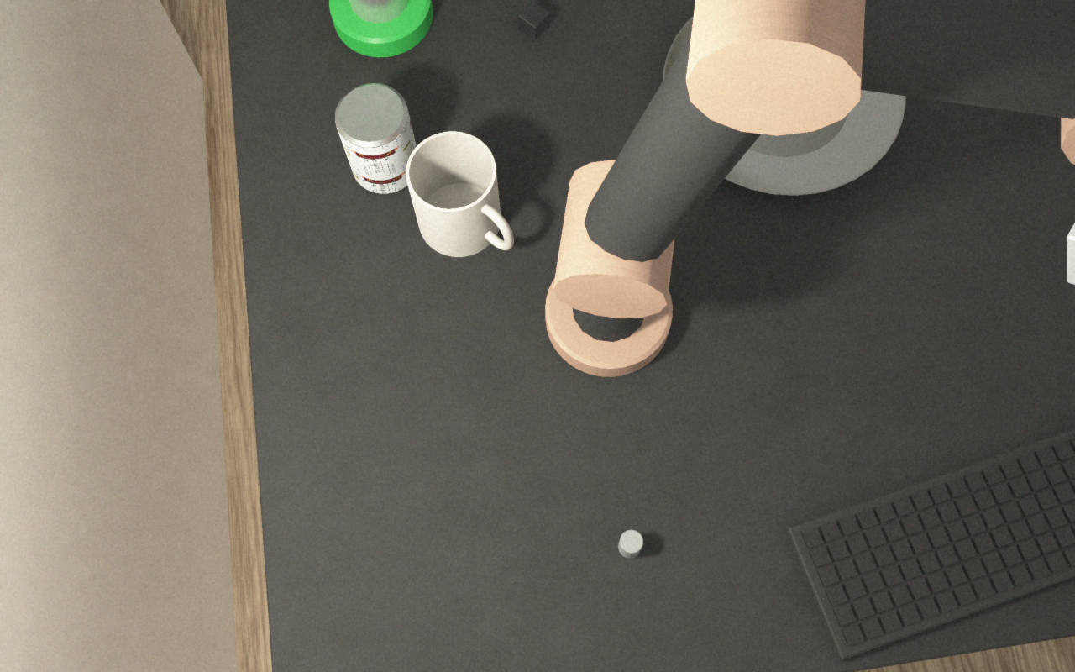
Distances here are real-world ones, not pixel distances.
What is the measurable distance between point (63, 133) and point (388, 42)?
0.485m

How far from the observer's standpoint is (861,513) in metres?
1.081

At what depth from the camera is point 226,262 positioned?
213.6 cm

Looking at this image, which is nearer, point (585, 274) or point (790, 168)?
point (585, 274)

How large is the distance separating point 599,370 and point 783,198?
0.287 metres

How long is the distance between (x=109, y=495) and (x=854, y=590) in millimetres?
909

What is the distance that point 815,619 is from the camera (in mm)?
1065

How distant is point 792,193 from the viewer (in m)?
1.191

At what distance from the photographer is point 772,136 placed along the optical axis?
1.235m

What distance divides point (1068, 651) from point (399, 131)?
57.65 inches

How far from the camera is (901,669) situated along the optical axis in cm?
187.0

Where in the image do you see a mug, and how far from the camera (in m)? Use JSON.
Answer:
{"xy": [453, 185], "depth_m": 1.221}

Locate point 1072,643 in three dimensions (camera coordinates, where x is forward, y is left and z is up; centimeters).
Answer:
(188.0, -89.3, -51.3)

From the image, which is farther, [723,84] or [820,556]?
[820,556]

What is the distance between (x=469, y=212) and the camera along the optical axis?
110.4 cm

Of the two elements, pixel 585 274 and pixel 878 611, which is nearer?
pixel 585 274

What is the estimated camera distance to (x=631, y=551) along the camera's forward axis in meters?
1.056

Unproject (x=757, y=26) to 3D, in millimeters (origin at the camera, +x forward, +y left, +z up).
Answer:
(602, -117, 165)
